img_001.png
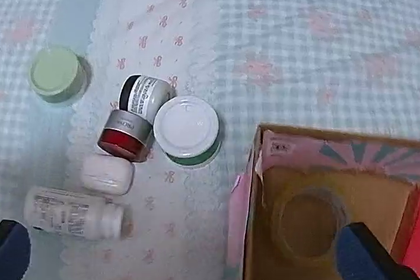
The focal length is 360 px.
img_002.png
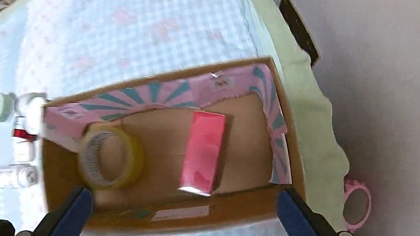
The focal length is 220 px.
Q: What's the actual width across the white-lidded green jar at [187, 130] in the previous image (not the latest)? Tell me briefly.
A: It measures about 70 millimetres.
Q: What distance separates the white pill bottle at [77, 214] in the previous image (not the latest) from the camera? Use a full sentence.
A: The camera is 347 millimetres from the white pill bottle at [77, 214] in the previous image (not the latest).
